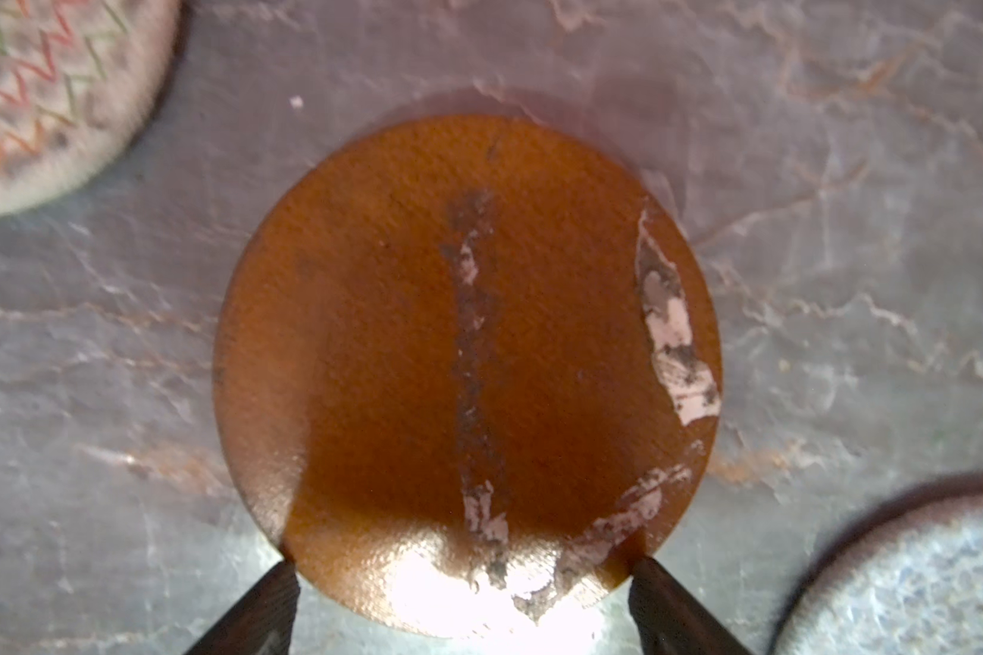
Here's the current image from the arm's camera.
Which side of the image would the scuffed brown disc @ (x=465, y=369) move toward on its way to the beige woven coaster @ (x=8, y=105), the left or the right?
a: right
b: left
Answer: b
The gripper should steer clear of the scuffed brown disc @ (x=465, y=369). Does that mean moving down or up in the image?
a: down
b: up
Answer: a
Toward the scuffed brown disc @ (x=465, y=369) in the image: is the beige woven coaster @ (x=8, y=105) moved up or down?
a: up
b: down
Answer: b
